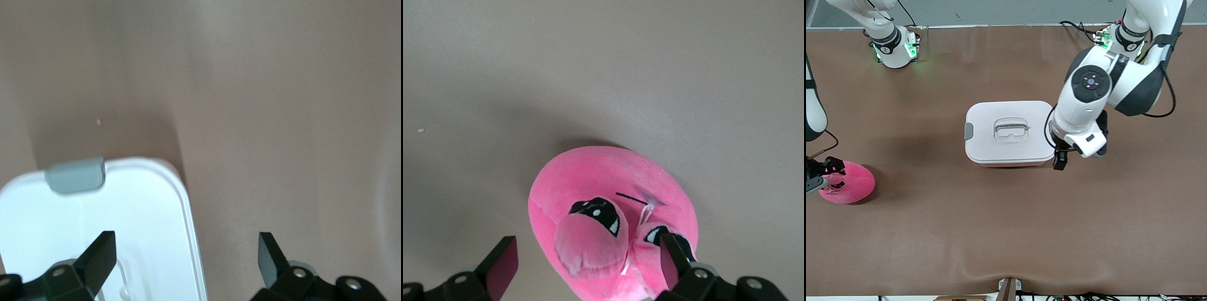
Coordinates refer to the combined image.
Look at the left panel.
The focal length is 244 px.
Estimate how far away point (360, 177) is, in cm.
42.8
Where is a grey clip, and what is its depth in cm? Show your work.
Pixel: (75, 174)
Edges: (46, 182), (104, 172)
Size in pixels = sqrt((104 - 46)^2 + (182 - 172)^2) = 59 px
True size: about 6.5 cm
Depth = focal length * true size / size in pixels = 244 * 6.5 / 59 = 26.9 cm
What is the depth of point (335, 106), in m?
0.408
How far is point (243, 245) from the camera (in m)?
0.451
